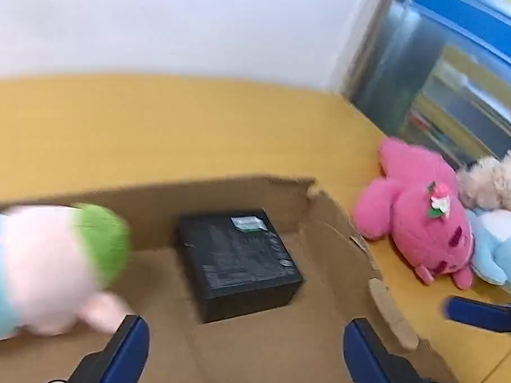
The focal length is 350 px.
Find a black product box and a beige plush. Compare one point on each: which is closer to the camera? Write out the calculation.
Black product box: pixel (240, 263), depth ≈ 31.2 cm
Beige plush: pixel (510, 176), depth ≈ 43.0 cm
Depths: 31.2 < 43.0
Closer: black product box
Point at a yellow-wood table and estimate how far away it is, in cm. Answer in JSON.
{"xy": [47, 132], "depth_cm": 44.9}
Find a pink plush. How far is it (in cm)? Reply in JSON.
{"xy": [417, 210], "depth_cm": 42.4}
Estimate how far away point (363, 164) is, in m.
0.65
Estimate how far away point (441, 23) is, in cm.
65.6
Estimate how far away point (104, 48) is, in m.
0.60
